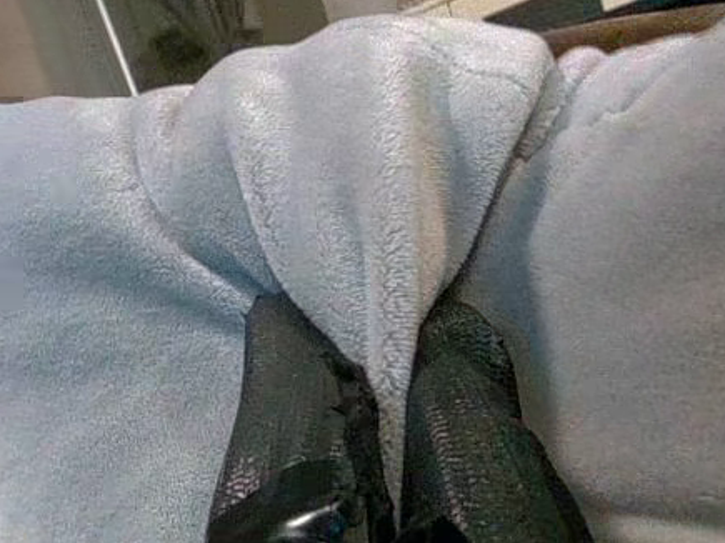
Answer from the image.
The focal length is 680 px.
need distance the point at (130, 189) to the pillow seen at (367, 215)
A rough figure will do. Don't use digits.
five centimetres
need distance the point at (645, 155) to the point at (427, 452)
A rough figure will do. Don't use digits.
four centimetres
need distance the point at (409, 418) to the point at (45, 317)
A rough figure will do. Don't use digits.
eight centimetres
